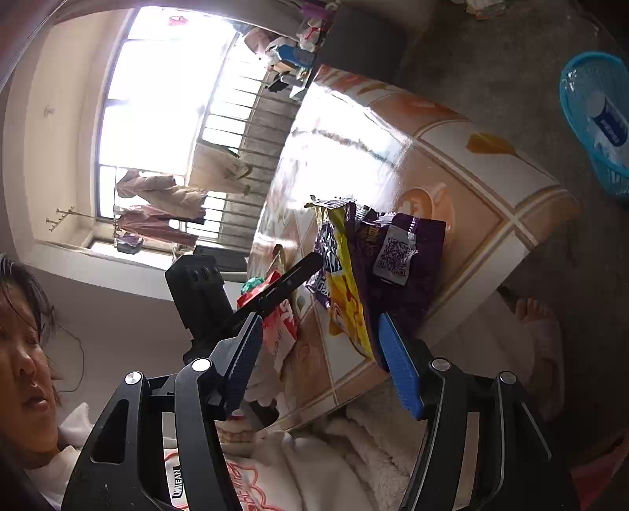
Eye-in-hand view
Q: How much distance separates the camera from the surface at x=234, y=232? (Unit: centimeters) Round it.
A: 268 centimeters
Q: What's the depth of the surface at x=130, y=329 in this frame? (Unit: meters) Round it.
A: 1.07 meters
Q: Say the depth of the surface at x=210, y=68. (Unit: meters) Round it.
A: 1.62 meters
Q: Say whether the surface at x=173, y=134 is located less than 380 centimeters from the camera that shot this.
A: Yes
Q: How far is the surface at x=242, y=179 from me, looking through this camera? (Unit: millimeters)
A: 2281 millimeters
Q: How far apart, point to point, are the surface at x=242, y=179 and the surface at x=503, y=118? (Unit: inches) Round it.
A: 91 inches
